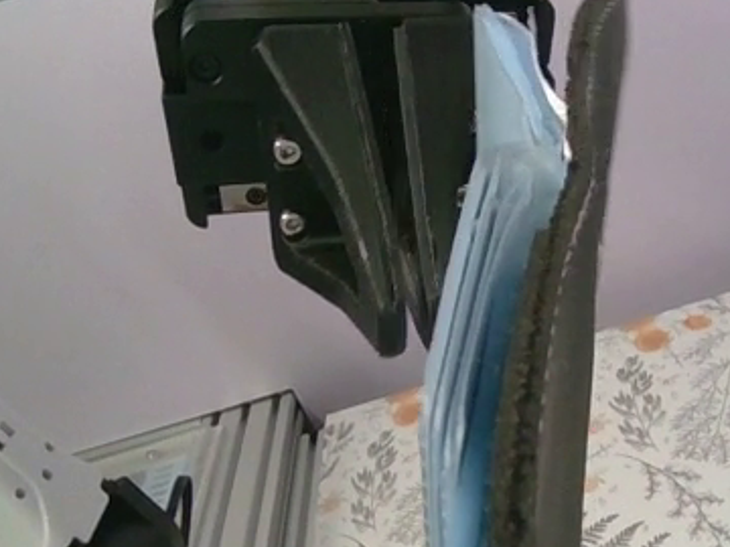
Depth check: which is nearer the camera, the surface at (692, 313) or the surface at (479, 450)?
the surface at (479, 450)
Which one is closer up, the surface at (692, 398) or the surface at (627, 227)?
the surface at (692, 398)
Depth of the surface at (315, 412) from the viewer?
32.0 in
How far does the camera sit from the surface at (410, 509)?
24.1 in
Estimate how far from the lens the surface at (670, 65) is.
25.6 in
